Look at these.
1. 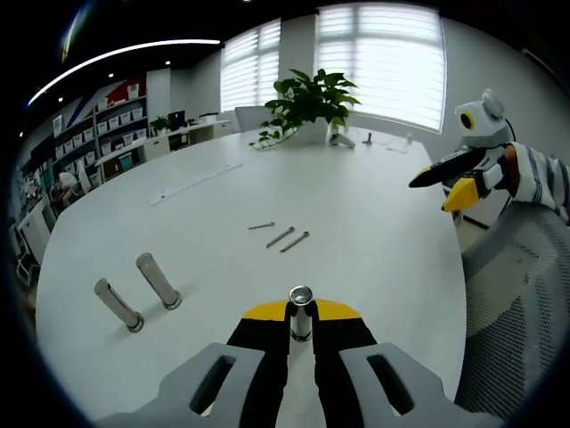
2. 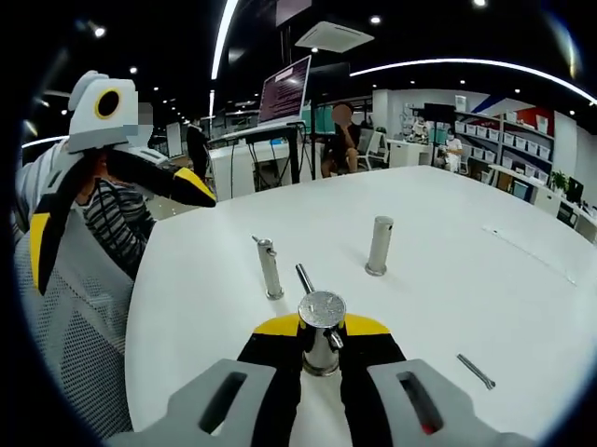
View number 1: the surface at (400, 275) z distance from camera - 0.20 m.
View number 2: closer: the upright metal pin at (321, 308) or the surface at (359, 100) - The upright metal pin at (321, 308).
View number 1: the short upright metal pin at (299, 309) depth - 0.10 m.
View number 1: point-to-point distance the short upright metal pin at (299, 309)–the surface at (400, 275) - 0.16 m.
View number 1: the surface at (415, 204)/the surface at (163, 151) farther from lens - The surface at (163, 151).
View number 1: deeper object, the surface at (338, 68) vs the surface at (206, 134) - The surface at (206, 134).
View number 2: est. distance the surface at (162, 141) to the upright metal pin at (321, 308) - 6.14 m.
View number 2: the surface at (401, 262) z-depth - 0.22 m.
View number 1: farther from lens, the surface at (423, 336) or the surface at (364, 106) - The surface at (364, 106).
